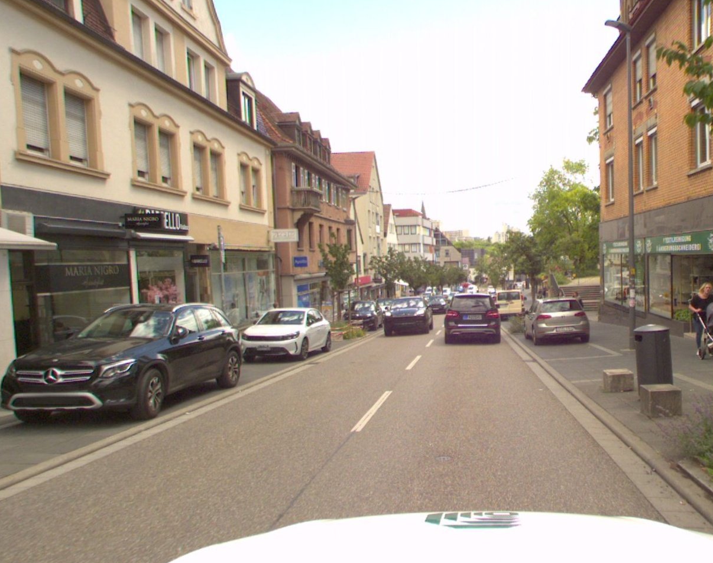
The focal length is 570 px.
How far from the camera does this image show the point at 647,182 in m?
18.7

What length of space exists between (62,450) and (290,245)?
2404 cm

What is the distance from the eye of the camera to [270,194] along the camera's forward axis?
2843cm

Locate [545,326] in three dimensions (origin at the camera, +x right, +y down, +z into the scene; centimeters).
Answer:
(586, 137, 1678)

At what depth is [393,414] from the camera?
25.6 feet

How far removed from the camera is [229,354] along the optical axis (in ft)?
37.9

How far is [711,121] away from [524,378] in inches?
309

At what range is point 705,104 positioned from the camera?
10.8 ft

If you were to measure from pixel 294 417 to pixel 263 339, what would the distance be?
26.0 ft

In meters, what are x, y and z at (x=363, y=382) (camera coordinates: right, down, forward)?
(0.24, 1.93, 11.20)

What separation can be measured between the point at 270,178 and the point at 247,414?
20.9 m

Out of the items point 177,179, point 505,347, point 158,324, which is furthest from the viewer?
point 177,179

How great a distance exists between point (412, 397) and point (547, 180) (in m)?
64.9

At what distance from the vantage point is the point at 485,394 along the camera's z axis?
8.94 meters

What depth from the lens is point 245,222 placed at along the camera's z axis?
25322mm

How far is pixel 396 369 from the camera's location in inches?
512

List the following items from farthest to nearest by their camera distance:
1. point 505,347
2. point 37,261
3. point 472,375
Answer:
point 505,347 > point 37,261 > point 472,375

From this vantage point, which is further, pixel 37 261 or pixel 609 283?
pixel 609 283

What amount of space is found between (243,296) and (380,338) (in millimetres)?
6315

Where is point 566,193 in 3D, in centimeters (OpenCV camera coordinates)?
(2328, -955, 6003)

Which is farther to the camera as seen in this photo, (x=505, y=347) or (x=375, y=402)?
(x=505, y=347)

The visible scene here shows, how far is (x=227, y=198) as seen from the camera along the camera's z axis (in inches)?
930

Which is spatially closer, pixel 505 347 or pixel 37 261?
pixel 37 261
